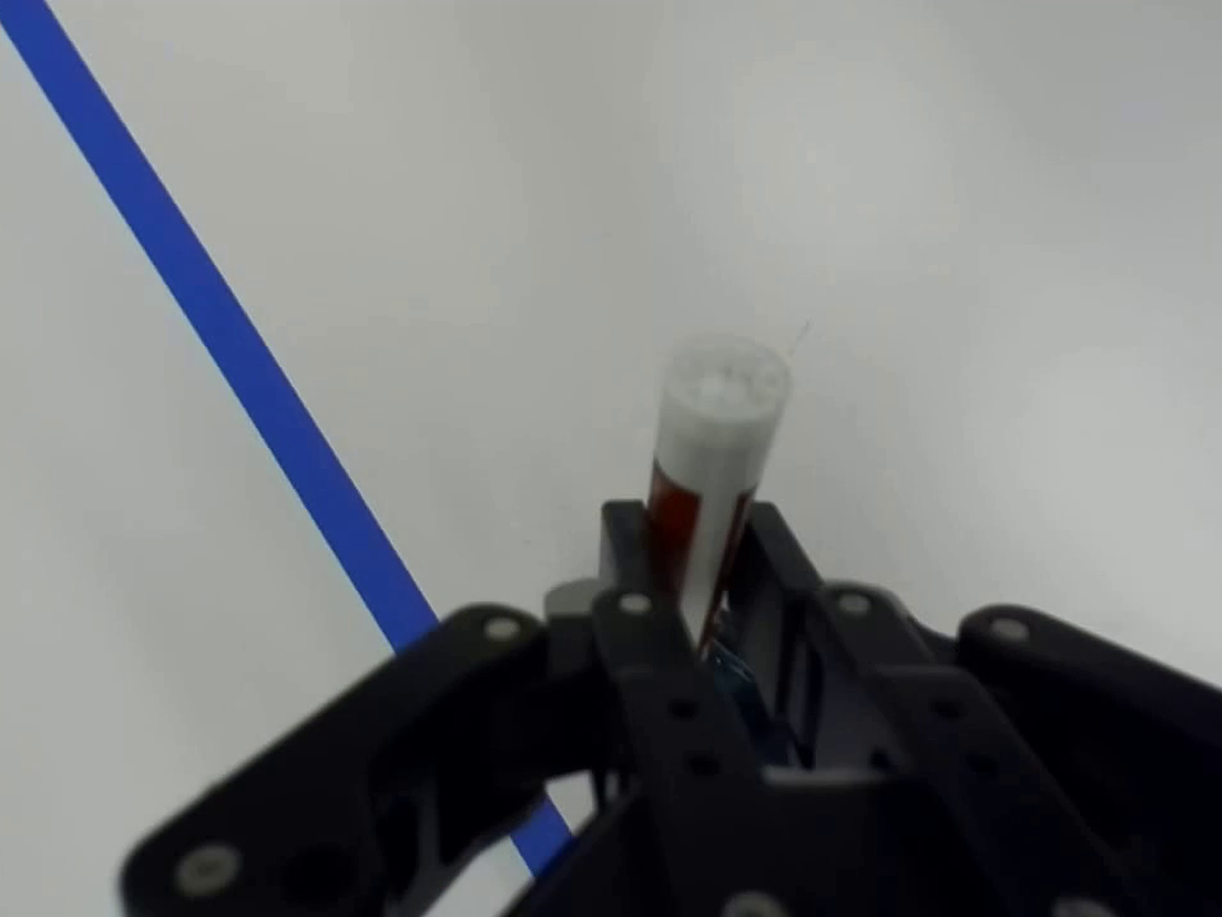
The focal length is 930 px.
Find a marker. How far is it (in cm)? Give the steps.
Position in the image: (724, 420)
Edge pixels: (651, 466), (752, 499)
Apparent span = sqrt((752 - 651)^2 + (499 - 466)^2) = 106 px
Actual span ≈ 1.6 cm
Depth = focal length * actual span / apparent span = 930 * 1.6 / 106 = 14.0 cm
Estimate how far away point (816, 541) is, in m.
0.355
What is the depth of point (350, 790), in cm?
9.1
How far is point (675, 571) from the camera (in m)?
0.156
